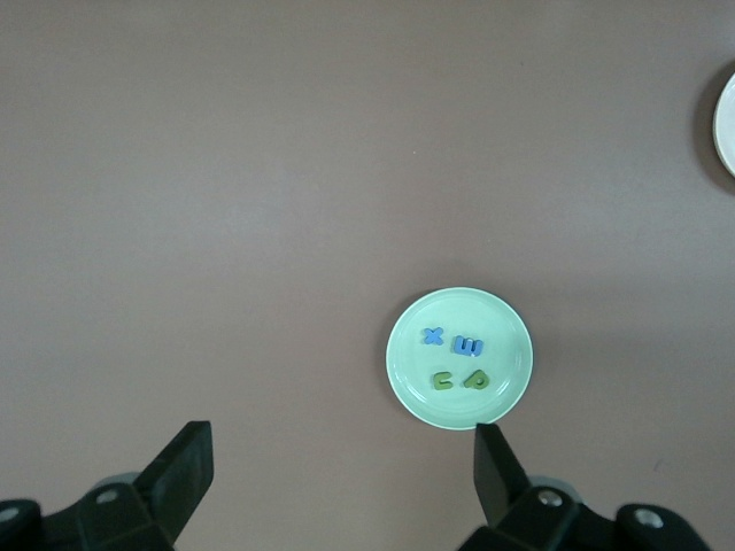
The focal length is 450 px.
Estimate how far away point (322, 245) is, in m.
0.628
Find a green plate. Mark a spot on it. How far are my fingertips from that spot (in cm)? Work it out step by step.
Where the fingertips would meet: at (343, 448), depth: about 16.4 cm
Green plate: at (461, 350), depth: about 62.4 cm
Forward = object depth - fingertip depth = 62.4 - 16.4 = 46.0 cm
Right of the fingertips: about 13.6 cm
Down from the fingertips: about 3.6 cm
Straight-line distance = sqrt(forward^2 + right^2 + down^2) = sqrt(46.0^2 + 13.6^2 + 3.6^2) = 48.1 cm
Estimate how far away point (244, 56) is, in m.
0.610
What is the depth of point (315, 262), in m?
0.630
